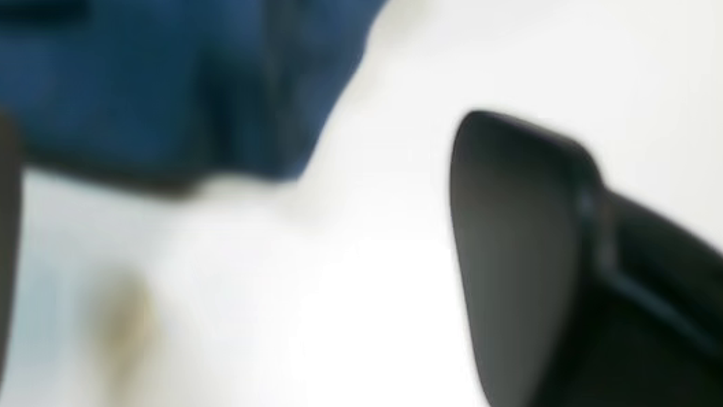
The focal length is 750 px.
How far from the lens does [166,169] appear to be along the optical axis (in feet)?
0.487

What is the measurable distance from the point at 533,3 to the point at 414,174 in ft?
0.171

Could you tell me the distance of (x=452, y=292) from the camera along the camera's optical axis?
0.180 m

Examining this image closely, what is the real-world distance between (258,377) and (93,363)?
0.116 ft

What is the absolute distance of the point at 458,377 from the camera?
0.181 m

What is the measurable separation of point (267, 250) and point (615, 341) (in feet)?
0.314

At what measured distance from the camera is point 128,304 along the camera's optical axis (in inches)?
5.81

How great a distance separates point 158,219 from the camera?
150 millimetres

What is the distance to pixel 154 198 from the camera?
15.0 cm

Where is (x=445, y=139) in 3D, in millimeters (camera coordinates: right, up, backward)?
(18, 15, -179)

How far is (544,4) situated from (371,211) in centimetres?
6.7

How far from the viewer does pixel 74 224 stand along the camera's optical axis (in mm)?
143

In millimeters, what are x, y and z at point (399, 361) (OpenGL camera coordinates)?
(8, -36, -175)

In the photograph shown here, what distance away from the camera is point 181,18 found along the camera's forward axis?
14.1cm

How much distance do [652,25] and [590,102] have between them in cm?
2.7

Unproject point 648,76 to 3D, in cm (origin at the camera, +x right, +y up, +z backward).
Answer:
(7.0, 3.2, -20.4)

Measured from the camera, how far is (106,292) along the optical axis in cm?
14.6

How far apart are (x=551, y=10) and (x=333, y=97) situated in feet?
0.207
